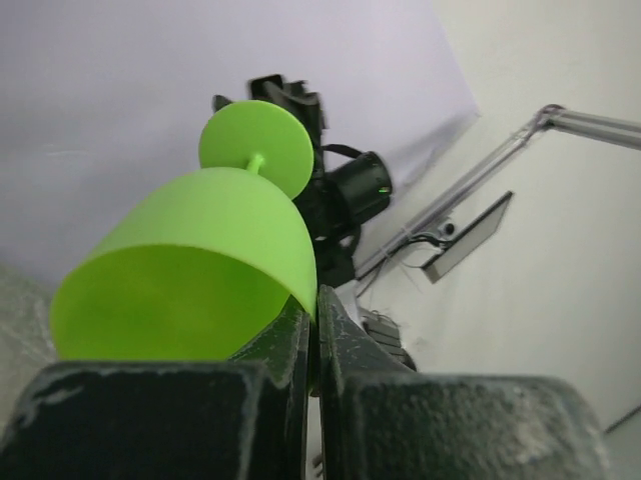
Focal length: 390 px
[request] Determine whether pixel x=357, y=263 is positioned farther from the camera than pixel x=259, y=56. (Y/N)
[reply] Y.
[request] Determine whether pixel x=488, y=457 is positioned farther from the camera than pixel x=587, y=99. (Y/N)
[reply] N.
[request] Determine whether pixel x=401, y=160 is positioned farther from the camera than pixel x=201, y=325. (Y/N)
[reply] Y.
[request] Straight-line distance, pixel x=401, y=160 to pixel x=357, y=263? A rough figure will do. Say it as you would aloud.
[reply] Two hundred sixty-four millimetres.
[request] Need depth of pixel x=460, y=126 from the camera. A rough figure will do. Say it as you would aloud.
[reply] Nine hundred eleven millimetres.
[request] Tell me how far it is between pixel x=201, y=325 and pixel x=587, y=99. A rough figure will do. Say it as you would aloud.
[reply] One thousand two hundred eight millimetres.
